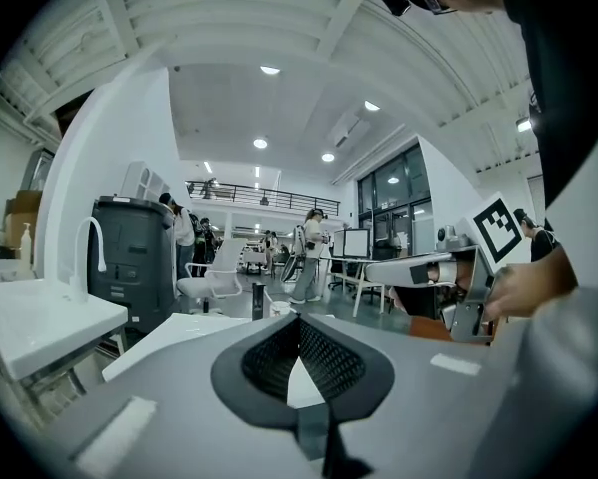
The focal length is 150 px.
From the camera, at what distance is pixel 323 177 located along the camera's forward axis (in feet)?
23.94

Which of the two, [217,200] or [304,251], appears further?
[217,200]

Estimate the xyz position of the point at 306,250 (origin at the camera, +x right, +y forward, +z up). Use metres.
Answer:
(0.109, 2.165, -0.159)

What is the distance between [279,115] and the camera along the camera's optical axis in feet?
13.96

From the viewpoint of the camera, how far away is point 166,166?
7.149ft

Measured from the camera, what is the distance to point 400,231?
4.40 meters

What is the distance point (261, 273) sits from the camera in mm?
4773

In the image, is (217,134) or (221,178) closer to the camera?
(217,134)

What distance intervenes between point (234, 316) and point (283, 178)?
6.42 m

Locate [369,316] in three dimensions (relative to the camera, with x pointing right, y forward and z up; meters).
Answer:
(0.902, 1.696, -0.976)

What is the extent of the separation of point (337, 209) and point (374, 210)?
81.87 inches

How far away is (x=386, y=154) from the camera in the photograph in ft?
14.57

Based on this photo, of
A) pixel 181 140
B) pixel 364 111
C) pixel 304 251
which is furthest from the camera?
pixel 181 140

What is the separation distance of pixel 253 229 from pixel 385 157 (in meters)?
6.12

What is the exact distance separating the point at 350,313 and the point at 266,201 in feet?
18.97

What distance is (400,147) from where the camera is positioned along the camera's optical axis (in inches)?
155.27

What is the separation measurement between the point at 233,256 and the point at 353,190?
6347mm

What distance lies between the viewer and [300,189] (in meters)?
6.88

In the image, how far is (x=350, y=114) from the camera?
3.81 metres

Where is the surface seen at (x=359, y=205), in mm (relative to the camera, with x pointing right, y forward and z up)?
(2698, 6421, 1526)

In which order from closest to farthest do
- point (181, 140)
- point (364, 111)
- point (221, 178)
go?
point (364, 111) → point (181, 140) → point (221, 178)

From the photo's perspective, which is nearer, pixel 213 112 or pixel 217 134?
pixel 213 112

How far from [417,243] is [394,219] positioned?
121.8 centimetres
